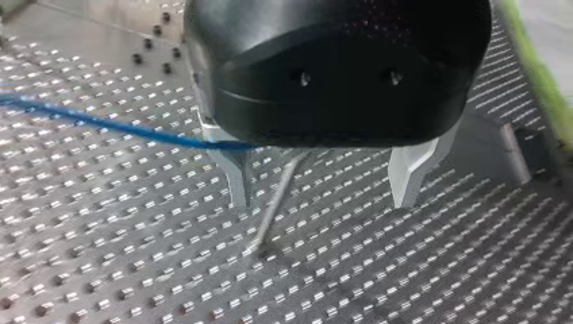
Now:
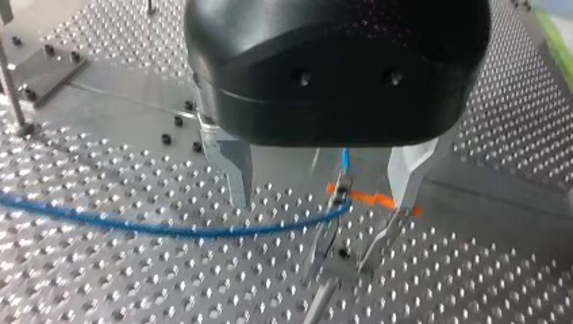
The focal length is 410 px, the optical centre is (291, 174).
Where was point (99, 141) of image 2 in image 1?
[70, 57]
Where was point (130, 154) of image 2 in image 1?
[102, 71]
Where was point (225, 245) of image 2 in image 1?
[197, 154]
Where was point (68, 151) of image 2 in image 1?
[39, 65]
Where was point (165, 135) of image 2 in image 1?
[136, 55]
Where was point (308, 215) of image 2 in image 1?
hidden
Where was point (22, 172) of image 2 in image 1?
out of view
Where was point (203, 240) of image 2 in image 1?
[177, 150]
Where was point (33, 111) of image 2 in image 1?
[1, 26]
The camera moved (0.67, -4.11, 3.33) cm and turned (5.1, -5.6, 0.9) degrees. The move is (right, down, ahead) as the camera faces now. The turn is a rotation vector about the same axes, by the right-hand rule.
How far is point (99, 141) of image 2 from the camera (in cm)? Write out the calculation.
Same point in image 1: (70, 57)
Lens distortion: small
With the camera's turn undone = (70, 57) rotated by (-5.1, 5.6, -0.9) degrees = (122, 103)
Shift in y = 103 - 141 = -38 px
Pixels from centre = 103 - 174 = -71 px
Depth = (focal length × move down - pixels from centre × move ahead) / shift = (410 × (-4.11) - (-71) × 3.33) / (-38) = (-1685.1 - (-236.43)) / (-38) = -1448.67 / (-38) = 38.1 cm
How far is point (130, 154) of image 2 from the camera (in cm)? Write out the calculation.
Same point in image 1: (102, 71)
Lens distortion: small
With the camera's turn undone = (102, 71) rotated by (-5.1, 5.6, -0.9) degrees = (150, 115)
Shift in y = 115 - 154 = -39 px
Pixels from centre = 115 - 174 = -59 px
Depth = (focal length × move down - pixels from centre × move ahead) / shift = (410 × (-4.11) - (-59) × 3.33) / (-39) = (-1685.1 - (-196.47)) / (-39) = -1488.63 / (-39) = 38.2 cm
